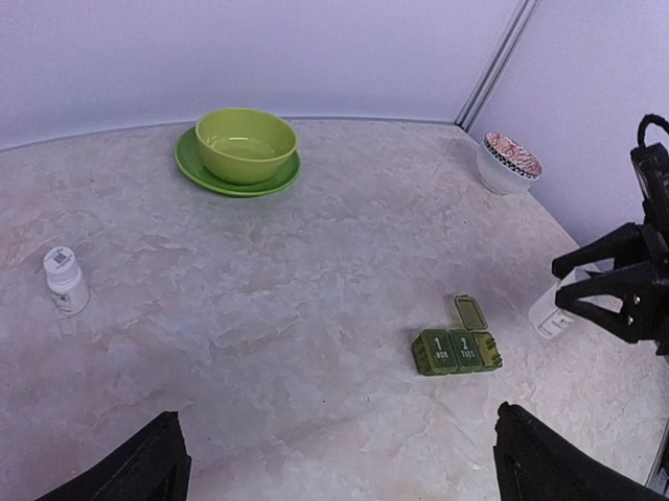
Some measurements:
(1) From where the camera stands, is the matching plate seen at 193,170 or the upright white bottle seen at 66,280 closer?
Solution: the upright white bottle
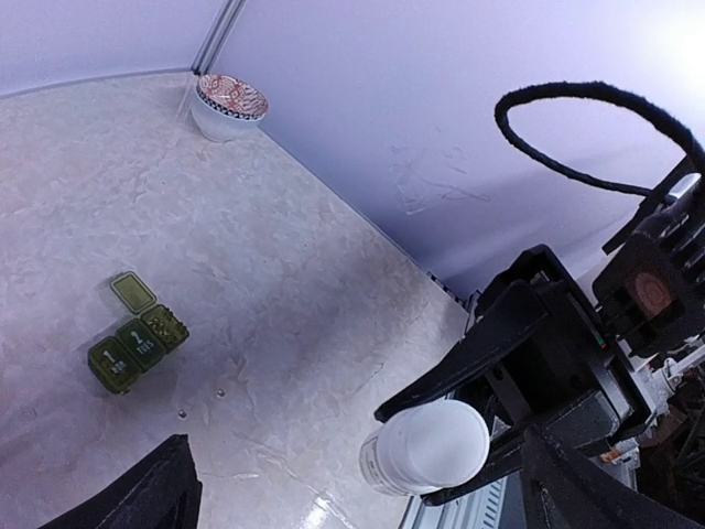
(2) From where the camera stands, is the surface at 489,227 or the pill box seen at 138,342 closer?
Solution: the pill box seen at 138,342
